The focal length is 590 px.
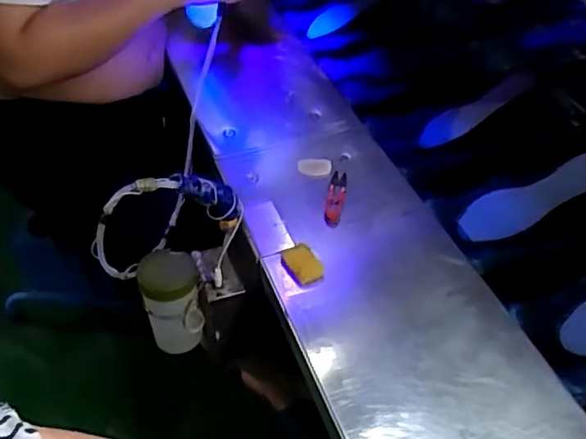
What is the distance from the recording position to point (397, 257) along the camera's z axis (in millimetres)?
722

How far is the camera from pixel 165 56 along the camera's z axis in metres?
1.037

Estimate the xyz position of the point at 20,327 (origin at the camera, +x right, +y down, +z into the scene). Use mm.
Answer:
(-679, 270, 1430)

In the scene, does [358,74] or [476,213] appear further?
[358,74]

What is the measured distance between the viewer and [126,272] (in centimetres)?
72.3

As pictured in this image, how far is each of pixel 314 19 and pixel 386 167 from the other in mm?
521

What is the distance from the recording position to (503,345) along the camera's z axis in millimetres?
643

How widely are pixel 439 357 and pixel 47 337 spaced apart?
110.5 centimetres

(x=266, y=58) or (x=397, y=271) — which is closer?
(x=397, y=271)

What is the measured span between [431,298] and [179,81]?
0.586 metres

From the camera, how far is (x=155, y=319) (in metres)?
0.757

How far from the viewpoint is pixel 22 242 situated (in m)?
1.346

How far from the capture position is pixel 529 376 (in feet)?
2.022

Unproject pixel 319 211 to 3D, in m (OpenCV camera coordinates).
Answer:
(0.034, -0.010, 0.766)

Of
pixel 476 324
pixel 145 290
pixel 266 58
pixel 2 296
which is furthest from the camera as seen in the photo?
pixel 2 296

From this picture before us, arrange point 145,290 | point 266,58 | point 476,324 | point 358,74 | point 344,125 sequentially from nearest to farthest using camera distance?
point 476,324 < point 145,290 < point 344,125 < point 266,58 < point 358,74

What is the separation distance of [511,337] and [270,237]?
0.972 ft

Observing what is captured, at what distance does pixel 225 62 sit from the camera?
0.977 m

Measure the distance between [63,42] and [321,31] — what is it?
1.926ft

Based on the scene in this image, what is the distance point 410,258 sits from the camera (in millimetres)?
720

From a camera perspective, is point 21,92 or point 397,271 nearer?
point 397,271

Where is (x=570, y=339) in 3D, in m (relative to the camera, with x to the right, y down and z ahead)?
(0.329, 0.142, 0.716)

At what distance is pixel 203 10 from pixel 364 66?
0.355 meters
